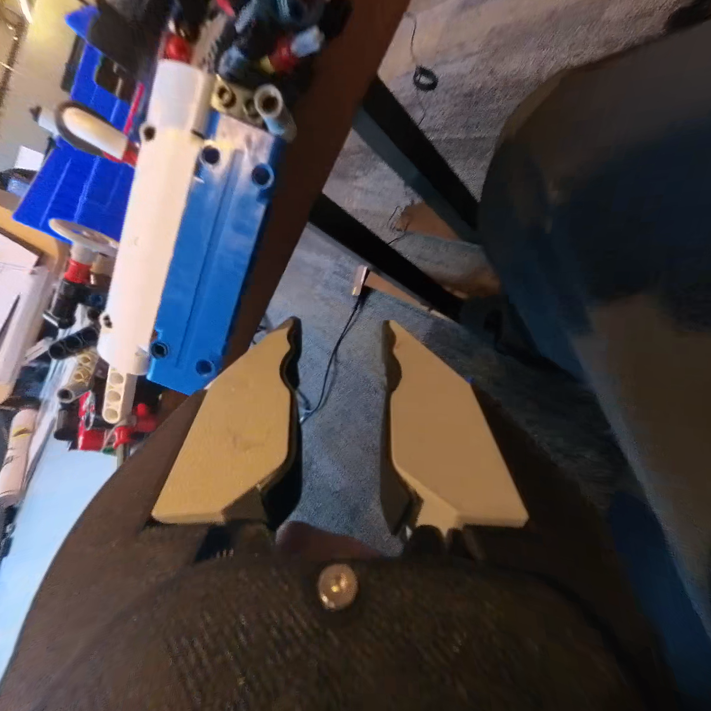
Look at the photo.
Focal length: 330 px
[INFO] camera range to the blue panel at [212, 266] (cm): 10.9
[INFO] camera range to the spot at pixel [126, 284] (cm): 11.0
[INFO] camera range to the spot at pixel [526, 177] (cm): 18.5
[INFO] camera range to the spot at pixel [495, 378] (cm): 74.2
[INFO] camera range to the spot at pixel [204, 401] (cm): 8.8
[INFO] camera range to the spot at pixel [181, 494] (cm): 6.5
